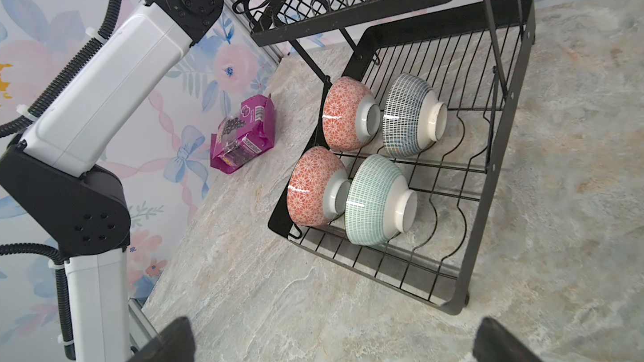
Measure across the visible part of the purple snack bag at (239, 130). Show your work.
Physical size ≈ 11.7 cm
Edge pixels: (231, 116), (256, 156)
Size in the image = √((256 − 231)² + (156 − 116)²) = 47 px
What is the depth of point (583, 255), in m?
0.302
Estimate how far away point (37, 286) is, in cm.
57.9
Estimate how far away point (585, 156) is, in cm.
34.5
